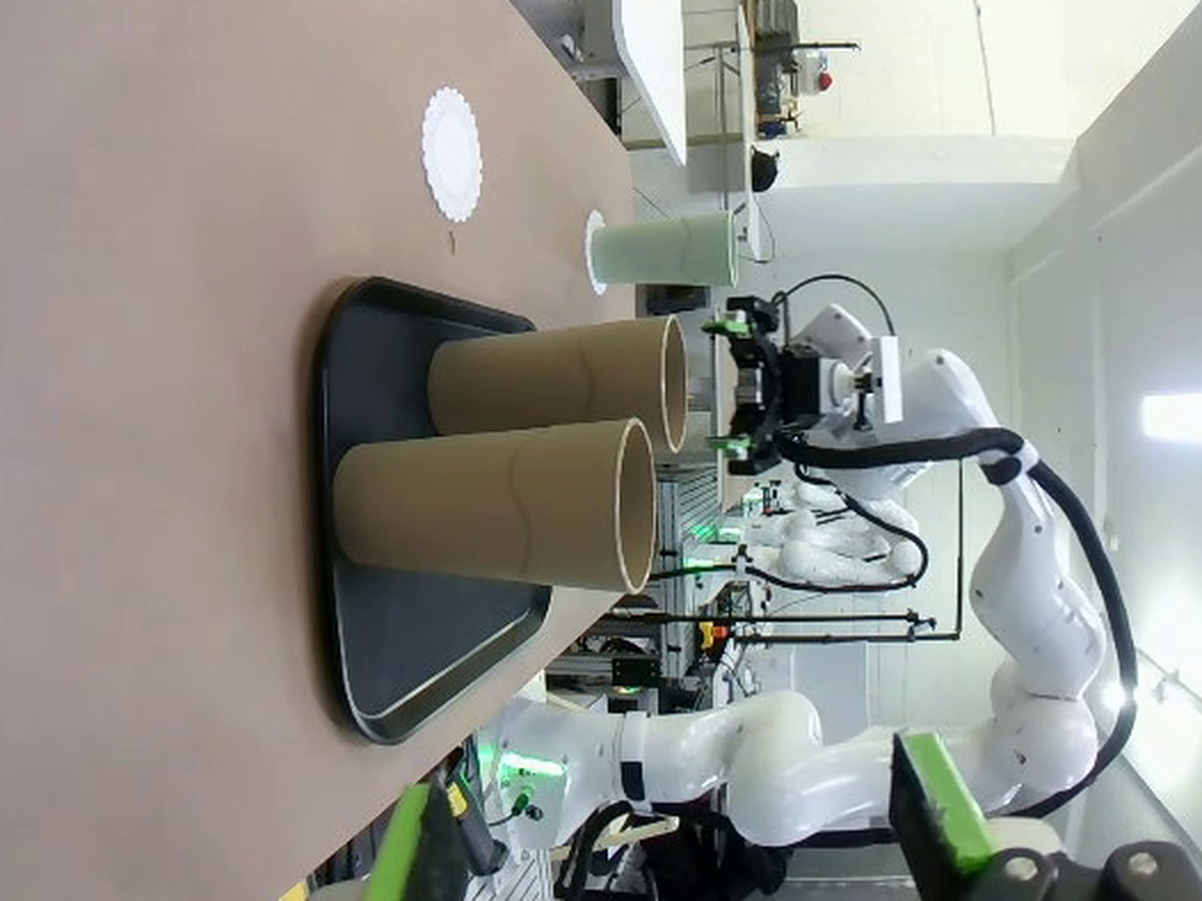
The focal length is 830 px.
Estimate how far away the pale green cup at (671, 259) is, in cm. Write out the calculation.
Real span ≈ 7.8 cm
Edges: (667, 217), (674, 285)
Span in the image = √((674 - 667)² + (285 - 217)²) = 68 px
Distance from the camera = focal length × real span / span in the image = 830 × 7.8 / 68 = 95.2 cm
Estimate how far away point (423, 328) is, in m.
0.51
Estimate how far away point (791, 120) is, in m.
4.02
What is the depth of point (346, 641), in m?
0.41
